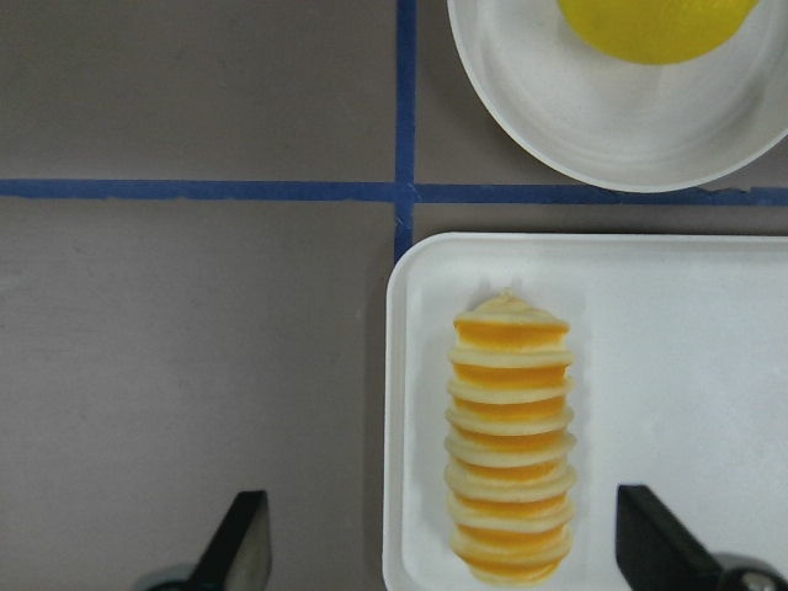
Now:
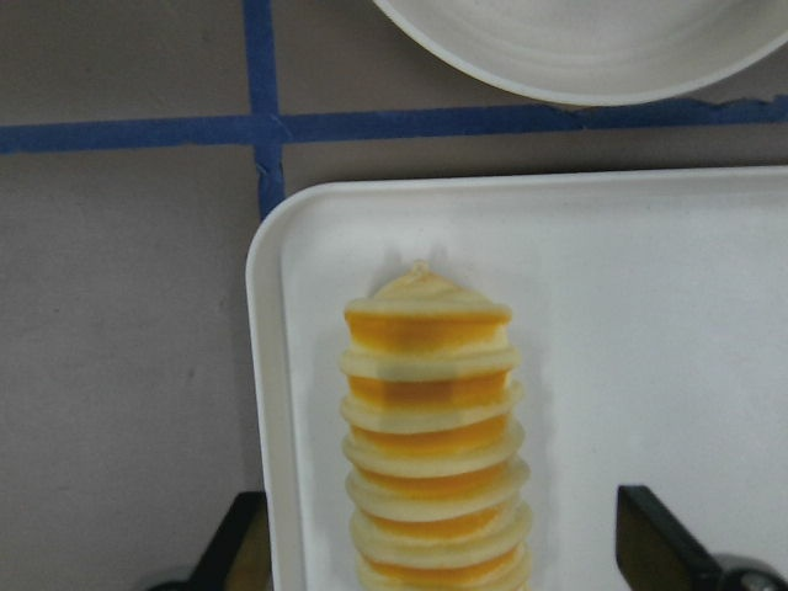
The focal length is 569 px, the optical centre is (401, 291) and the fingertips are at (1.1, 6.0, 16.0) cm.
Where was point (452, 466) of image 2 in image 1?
[528, 429]
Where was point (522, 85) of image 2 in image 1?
[583, 175]
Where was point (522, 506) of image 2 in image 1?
[570, 465]
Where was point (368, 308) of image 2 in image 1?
[475, 318]
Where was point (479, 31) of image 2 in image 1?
[555, 137]
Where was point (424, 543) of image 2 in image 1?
[504, 484]
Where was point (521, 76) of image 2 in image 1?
[582, 168]
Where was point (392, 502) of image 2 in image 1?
[483, 454]
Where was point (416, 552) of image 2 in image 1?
[499, 490]
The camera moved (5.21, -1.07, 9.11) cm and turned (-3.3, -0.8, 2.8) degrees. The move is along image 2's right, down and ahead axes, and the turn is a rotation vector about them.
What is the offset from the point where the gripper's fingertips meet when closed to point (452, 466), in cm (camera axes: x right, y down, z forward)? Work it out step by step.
Match in image 1: (528, 429)
Lens distortion: small
With the camera's turn undone = (528, 429) rotated by (3.3, 0.8, -2.8) degrees = (541, 389)
Disparity in x = 541 - 452 = 89 px
Pixels from centre = 541 - 401 = 140 px
Depth = (focal length × move right - pixels from centre × move ahead) / disparity = (569 × 5.21 - 140 × 9.11) / 89 = (2964.49 - 1275.4) / 89 = 1689.09 / 89 = 19.0 cm
Right of the camera = (x - centre x) × depth / focal length = (452 - 401) × 19.0 / 569 = 1.7 cm
Down from the camera = (y - centre y) × depth / focal length = (466 - 291) × 19.0 / 569 = 5.8 cm
From the fingertips = (right, down, depth) - fingertips = (1.7, 5.8, 19.0) - (1.1, 6.0, 16.0) = (0.6, -0.2, 3.0) cm
Between the fingers? no
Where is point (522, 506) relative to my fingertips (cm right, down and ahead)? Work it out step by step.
Match in image 1: (570, 465)
Lens distortion: small
With the camera's turn undone = (570, 465) rotated by (3.3, 0.8, -2.8) degrees = (583, 422)
Disparity in y = 422 - 506 = -84 px
Pixels from centre = 422 - 291 = 131 px
Depth = (focal length × move down - pixels from centre × move ahead) / disparity = (569 × (-1.07) - 131 × 9.11) / (-84) = (-608.83 - 1193.41) / (-84) = -1802.24 / (-84) = 21.5 cm
Right of the camera = (x - centre x) × depth / focal length = (522 - 401) × 21.5 / 569 = 4.6 cm
Down from the camera = (y - centre y) × depth / focal length = (506 - 291) × 21.5 / 569 = 8.1 cm
From the fingertips = (right, down, depth) - fingertips = (4.6, 8.1, 21.5) - (1.1, 6.0, 16.0) = (3.5, 2.1, 5.5) cm
Between the fingers? no
